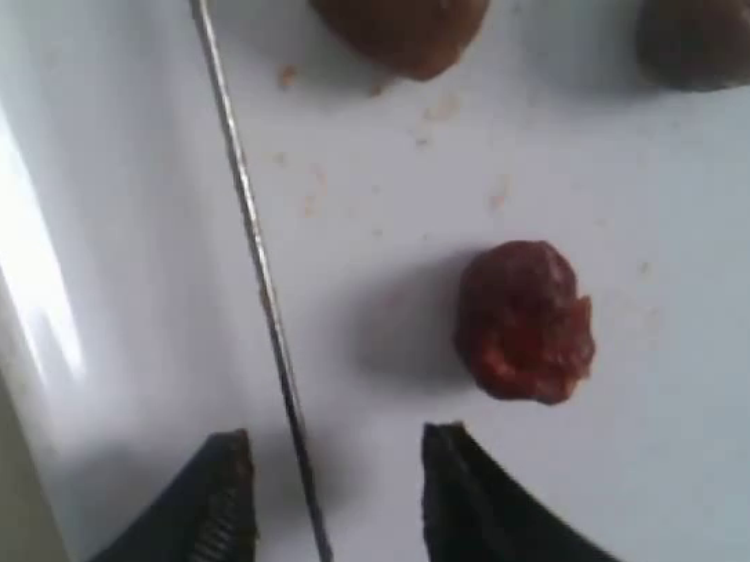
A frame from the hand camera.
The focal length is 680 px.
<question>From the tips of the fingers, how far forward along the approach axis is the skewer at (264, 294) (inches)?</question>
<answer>0.8 in</answer>
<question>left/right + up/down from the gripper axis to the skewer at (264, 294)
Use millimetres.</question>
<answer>Left 13 mm, up 27 mm</answer>
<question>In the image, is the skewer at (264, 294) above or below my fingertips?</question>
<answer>Above</answer>
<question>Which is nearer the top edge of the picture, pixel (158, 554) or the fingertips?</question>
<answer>The fingertips</answer>
